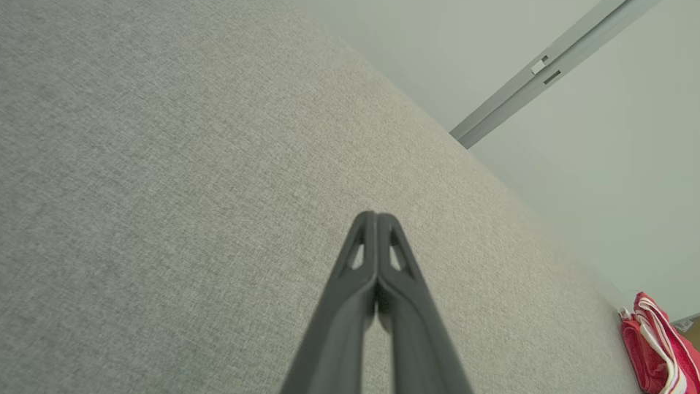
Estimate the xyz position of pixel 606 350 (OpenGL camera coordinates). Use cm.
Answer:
(28.0, -16.8, -36.7)

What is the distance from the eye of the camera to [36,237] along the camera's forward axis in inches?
5.27

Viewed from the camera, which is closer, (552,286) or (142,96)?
(142,96)

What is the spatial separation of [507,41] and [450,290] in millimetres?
580

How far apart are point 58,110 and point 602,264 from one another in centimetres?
114.4

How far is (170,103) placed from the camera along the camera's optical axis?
200 mm

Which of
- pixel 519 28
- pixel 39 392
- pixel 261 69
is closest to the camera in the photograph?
pixel 39 392

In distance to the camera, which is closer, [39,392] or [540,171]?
[39,392]

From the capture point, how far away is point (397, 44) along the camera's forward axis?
692 millimetres

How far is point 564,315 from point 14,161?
0.431 meters

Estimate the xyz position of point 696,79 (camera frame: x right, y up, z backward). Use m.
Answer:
(0.652, 0.223, -0.625)

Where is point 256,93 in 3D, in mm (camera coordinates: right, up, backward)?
(-63, 70, -248)

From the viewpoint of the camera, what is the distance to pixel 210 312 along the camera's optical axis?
6.19 inches

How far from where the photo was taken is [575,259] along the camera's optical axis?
0.471 meters

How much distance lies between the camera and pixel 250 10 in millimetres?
307

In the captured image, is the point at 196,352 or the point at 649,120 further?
the point at 649,120

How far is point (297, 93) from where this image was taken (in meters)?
0.279

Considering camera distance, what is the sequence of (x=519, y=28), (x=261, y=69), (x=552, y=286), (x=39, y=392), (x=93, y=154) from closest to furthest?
1. (x=39, y=392)
2. (x=93, y=154)
3. (x=261, y=69)
4. (x=552, y=286)
5. (x=519, y=28)

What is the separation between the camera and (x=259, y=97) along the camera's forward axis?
0.247m

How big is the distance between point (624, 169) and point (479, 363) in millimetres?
762

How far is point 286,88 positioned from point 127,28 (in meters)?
0.104

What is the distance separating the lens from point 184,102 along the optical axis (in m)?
0.205

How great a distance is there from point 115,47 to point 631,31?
2.567 ft
